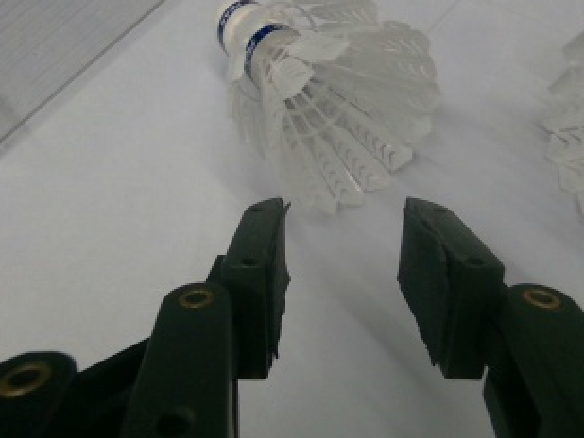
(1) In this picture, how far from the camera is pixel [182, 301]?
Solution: I'd estimate 7.3 centimetres.
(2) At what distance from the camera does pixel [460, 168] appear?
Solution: About 15.0 centimetres.
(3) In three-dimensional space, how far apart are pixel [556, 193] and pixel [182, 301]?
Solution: It's about 13.1 centimetres.
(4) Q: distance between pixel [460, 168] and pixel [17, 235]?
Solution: Approximately 18.9 centimetres.
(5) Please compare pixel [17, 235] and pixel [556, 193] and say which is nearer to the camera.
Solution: Should be pixel [556, 193].
